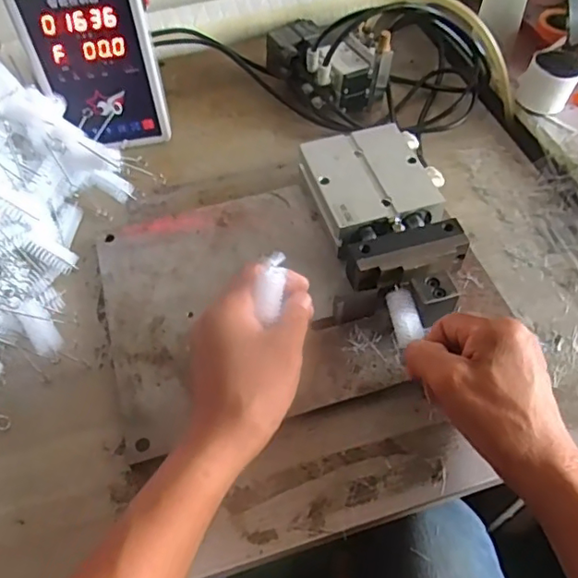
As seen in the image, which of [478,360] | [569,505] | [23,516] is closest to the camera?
[569,505]

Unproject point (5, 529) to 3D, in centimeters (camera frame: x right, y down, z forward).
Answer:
(-19.2, 16.3, 38.1)

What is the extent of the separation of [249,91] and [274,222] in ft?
0.726

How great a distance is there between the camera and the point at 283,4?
2.083 ft

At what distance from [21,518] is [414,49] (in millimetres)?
652

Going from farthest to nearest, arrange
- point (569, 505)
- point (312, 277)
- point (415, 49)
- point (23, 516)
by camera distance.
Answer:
point (415, 49) > point (312, 277) > point (23, 516) > point (569, 505)

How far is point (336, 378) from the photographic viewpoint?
424mm

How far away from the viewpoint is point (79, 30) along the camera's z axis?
493mm

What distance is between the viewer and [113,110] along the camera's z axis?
1.839 feet

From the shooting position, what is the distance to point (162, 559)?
32.0 centimetres

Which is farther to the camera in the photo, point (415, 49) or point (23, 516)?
point (415, 49)

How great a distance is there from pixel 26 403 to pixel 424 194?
36.5 cm

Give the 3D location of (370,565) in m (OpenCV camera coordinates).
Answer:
(0.072, 0.244, 0.498)

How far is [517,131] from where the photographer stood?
23.59 inches

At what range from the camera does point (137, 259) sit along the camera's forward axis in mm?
500

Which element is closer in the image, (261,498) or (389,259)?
(261,498)

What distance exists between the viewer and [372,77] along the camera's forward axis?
595 mm

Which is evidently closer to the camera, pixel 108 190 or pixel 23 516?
pixel 23 516

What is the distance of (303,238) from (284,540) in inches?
10.02

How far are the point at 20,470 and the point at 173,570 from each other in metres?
0.153

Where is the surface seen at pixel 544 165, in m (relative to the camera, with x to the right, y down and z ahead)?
(0.254, -0.123, 0.562)

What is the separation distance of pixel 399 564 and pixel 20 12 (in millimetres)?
566

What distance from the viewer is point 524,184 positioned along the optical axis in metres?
0.559
